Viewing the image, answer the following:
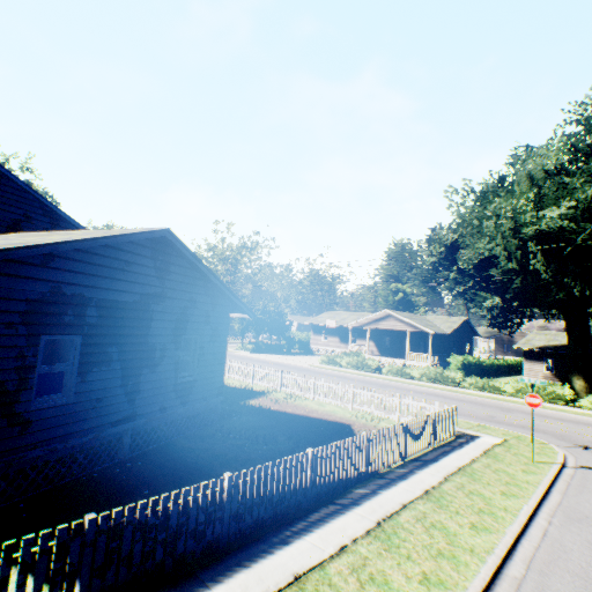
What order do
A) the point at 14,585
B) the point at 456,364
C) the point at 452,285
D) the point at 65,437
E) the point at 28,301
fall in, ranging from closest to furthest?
the point at 14,585
the point at 28,301
the point at 65,437
the point at 452,285
the point at 456,364

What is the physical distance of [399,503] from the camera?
9.41 m

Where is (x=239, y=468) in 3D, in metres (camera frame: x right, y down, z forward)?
(-1.63, 4.88, 10.63)

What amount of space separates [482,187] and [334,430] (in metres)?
36.5

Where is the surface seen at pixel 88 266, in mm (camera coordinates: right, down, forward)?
(-5162, -729, 8784)

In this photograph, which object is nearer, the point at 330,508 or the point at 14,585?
the point at 14,585

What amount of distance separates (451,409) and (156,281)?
12881mm

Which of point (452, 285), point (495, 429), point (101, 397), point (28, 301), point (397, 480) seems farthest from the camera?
point (452, 285)

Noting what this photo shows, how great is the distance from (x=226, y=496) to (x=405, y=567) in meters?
3.38

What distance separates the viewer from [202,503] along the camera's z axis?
654cm

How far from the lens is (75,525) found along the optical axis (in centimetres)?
494

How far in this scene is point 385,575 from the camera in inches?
261

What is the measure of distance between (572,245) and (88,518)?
2883cm

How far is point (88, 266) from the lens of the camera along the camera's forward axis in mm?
8784

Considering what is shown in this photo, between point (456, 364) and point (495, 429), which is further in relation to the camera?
point (456, 364)

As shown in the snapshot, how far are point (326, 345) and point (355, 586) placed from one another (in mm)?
50316

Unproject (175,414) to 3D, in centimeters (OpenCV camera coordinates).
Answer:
(-413, 400, 1246)

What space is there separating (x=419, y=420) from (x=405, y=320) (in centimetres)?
3124

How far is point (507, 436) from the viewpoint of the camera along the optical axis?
17.1m

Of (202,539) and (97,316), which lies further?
(97,316)

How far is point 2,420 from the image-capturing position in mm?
7152

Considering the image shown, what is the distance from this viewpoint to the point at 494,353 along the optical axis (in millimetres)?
82988

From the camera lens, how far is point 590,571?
771 cm
